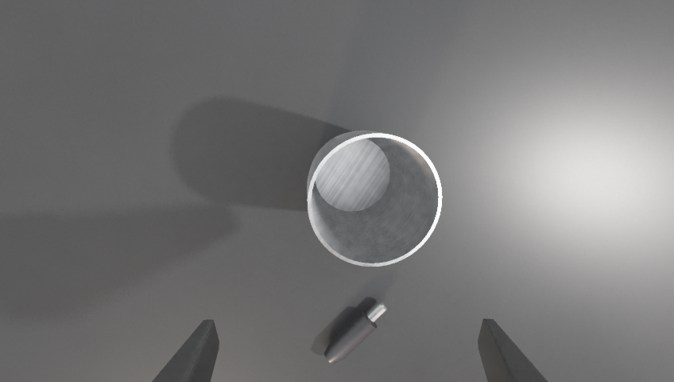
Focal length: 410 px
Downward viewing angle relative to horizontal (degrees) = 78
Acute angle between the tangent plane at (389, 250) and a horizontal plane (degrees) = 90
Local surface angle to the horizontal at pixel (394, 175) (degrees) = 83
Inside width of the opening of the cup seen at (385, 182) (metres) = 0.046
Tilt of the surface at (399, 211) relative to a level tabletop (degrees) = 86
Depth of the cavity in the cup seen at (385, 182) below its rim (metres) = 0.063
